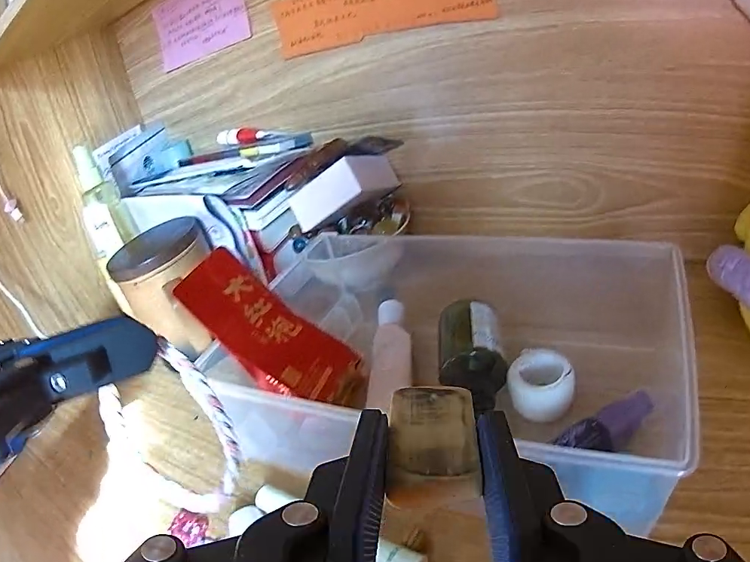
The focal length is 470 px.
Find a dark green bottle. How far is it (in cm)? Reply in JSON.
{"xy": [472, 350], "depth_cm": 26.0}
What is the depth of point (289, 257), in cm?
41.0
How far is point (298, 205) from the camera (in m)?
0.385
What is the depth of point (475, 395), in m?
0.260
